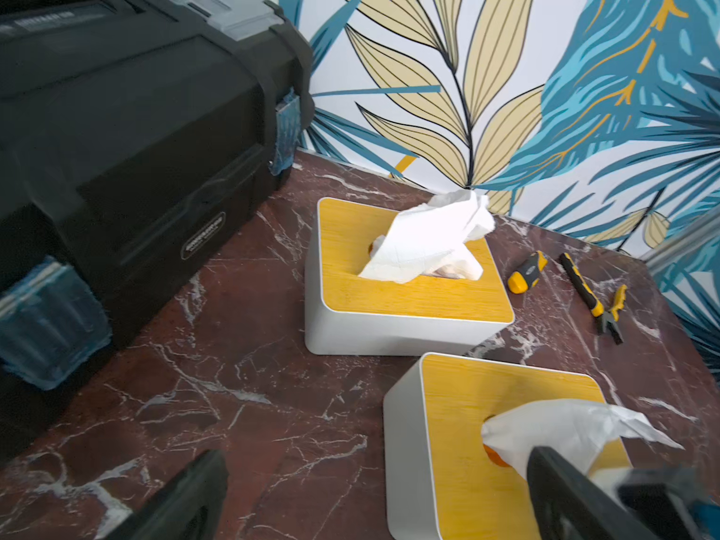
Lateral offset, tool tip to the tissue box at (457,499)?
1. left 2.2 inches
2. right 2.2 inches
2
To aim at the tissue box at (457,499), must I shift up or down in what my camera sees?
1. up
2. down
2
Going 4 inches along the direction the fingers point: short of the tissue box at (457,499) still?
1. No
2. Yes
1
